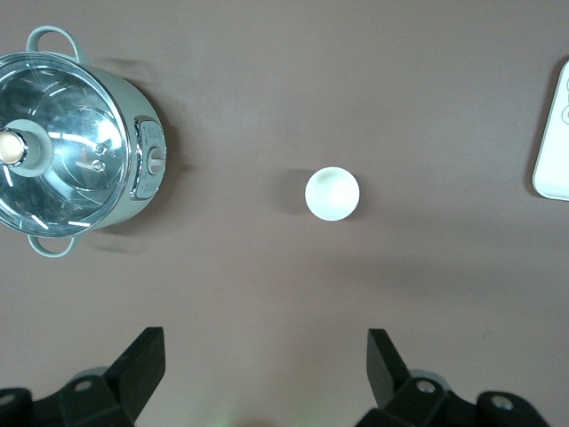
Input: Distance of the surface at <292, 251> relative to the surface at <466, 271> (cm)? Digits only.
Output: 29.5
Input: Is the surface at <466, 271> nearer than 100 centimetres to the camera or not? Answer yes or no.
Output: yes
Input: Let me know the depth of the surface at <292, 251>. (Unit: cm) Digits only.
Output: 59.3
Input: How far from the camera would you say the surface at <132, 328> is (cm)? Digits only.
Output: 63.8
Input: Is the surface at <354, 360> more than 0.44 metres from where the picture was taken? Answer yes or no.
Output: yes
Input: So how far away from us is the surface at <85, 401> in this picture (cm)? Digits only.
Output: 10.0
